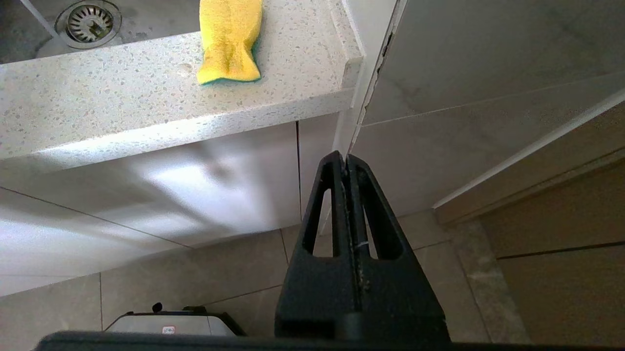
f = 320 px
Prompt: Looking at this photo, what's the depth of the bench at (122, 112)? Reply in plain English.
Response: The depth of the bench at (122, 112) is 0.297 m.

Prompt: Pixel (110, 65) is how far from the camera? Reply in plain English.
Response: The distance between the lens and pixel (110, 65) is 0.312 m.

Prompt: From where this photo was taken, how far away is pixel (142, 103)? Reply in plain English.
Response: The depth of pixel (142, 103) is 0.300 m.

